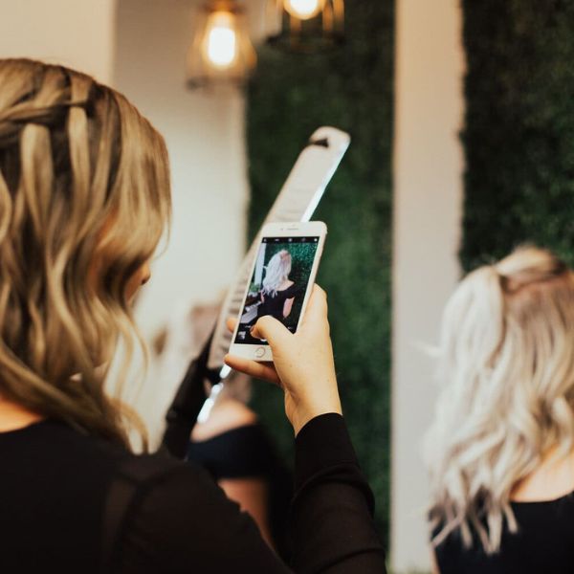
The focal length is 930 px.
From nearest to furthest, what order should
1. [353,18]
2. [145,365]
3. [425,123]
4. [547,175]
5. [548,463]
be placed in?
[145,365] < [548,463] < [547,175] < [425,123] < [353,18]

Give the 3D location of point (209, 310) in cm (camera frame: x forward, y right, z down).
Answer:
(335, -28, 8)

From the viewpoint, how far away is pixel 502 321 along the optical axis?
201 centimetres

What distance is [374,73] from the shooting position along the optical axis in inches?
162

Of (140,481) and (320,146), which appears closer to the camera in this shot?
(140,481)

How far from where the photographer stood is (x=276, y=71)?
5.11 metres

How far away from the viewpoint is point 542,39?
307 centimetres

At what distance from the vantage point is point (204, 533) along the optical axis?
82cm

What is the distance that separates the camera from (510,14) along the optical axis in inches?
128

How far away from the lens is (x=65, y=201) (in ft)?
2.94

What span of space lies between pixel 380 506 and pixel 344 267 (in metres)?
1.12

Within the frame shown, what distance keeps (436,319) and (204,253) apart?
7.58 ft

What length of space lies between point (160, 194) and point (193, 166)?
15.3 ft

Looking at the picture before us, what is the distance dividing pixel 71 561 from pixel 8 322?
233mm

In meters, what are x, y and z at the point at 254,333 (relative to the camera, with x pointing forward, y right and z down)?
(1.15, -0.04, 0.06)

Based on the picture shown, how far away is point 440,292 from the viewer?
3.59 metres

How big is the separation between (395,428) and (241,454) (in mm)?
1096

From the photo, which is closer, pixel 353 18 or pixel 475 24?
pixel 475 24

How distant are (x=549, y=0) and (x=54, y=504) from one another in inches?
107

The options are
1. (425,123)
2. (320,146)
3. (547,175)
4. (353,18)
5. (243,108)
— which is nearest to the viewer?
(320,146)

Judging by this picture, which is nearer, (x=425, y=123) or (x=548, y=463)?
(x=548, y=463)

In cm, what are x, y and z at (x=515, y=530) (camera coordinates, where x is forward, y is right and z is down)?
(187, 46, 49)

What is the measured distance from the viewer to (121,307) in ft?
3.10
